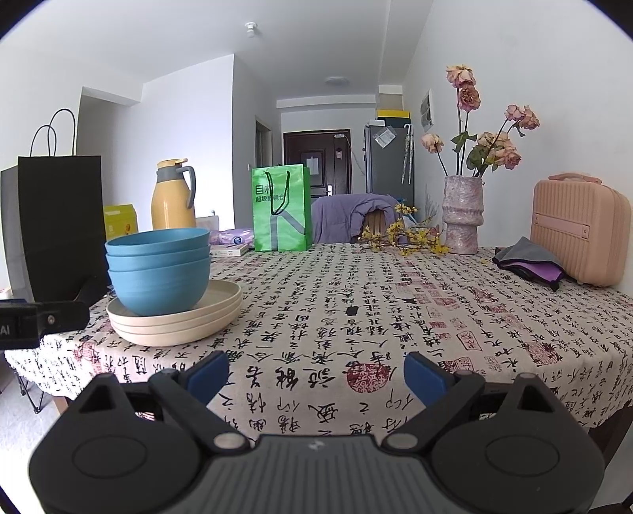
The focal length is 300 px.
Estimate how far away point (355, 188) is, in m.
5.113
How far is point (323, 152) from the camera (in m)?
5.019
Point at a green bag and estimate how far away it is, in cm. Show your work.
Position in the image: (282, 220)
Opposite edges: (252, 209), (310, 207)
Size in the image = √((310 − 252)² + (209 − 207)²) = 58 px
True size ≈ 18.9 cm
Distance = focal length × true size ÷ size in the image = 300 × 18.9 ÷ 58 = 97.8 cm
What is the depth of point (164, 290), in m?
0.318
